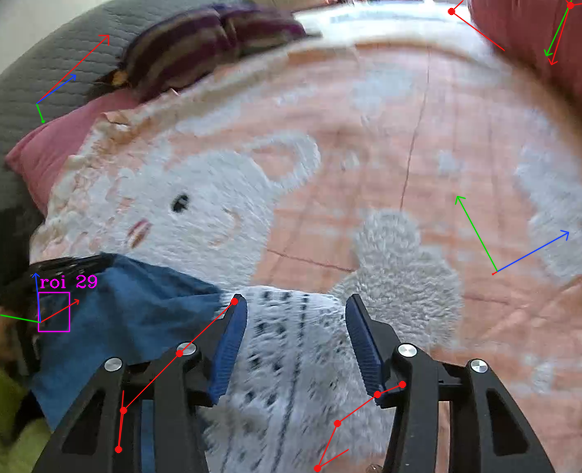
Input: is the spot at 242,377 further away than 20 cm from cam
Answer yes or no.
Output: No
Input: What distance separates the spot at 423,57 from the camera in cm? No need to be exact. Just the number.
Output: 32
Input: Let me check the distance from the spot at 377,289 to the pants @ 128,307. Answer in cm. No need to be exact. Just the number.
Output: 20
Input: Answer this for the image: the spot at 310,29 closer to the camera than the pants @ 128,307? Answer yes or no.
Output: No
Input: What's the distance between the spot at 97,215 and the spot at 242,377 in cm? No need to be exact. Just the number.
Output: 42
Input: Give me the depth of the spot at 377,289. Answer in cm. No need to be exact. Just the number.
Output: 15
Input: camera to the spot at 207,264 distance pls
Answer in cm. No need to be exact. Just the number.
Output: 20
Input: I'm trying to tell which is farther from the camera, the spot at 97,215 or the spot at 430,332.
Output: spot at 97,215
